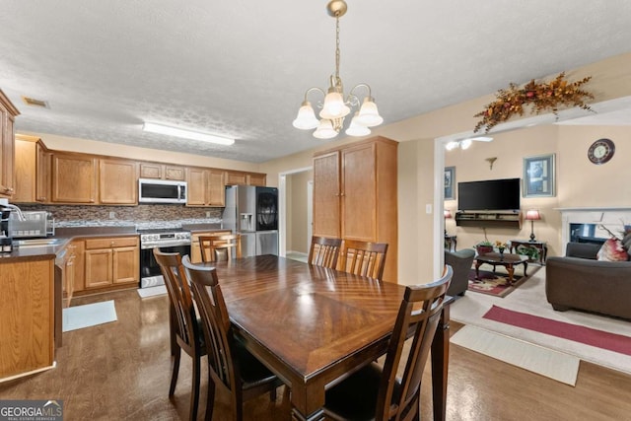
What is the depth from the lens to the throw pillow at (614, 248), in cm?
303.7
